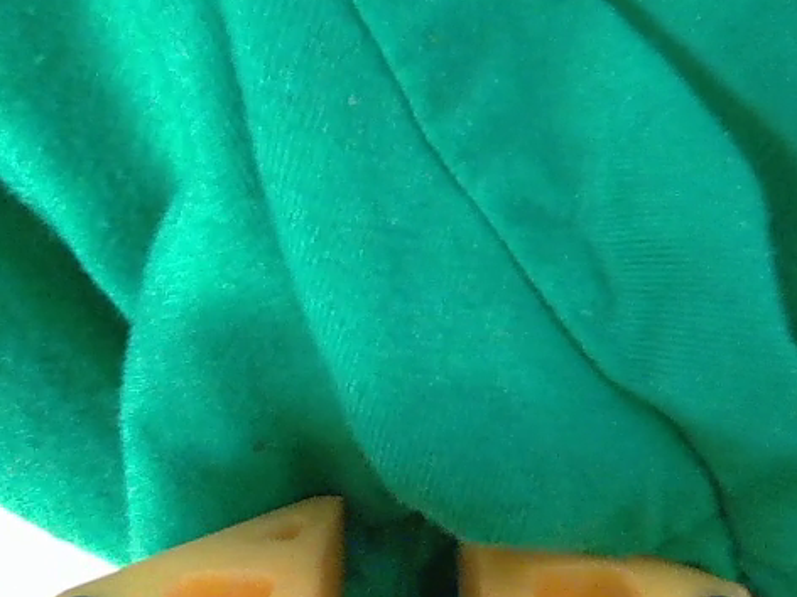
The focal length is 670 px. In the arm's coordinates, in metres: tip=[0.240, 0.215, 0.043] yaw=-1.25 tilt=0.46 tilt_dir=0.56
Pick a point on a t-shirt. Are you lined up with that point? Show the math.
T-shirt: at (450, 120)
Going straight down, the gripper lands at: (403, 529)
Gap right in the image ~ 0.008 m
Gap up in the image ~ 0.052 m
Image right, in the arm's axes = (cos(yaw), sin(yaw)) = (cos(-1.25), sin(-1.25)) = (0.315, -0.949)
Image up, in the arm's axes = (-sin(yaw), cos(yaw)) = (0.949, 0.315)
Move = gap right * image right + gap up * image up = 0.008 * (0.315, -0.949) + 0.052 * (0.949, 0.315) = (0.052, 0.009) m
Goal = tip + move = (0.240, 0.215) + (0.052, 0.009) = (0.292, 0.224) m
Distance to move = sqrt(0.052**2 + 0.009**2) = 0.053 m
Lined up (within 0.02 m)? 0.053 >= 0.02, so no
